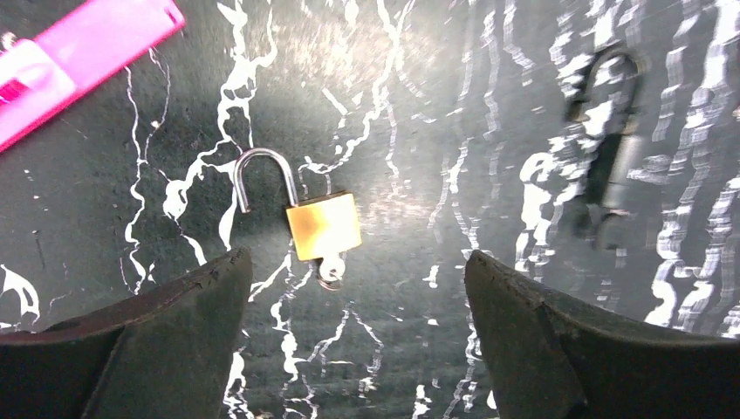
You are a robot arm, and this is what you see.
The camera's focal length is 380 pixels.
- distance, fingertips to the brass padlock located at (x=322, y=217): 62 millimeters.
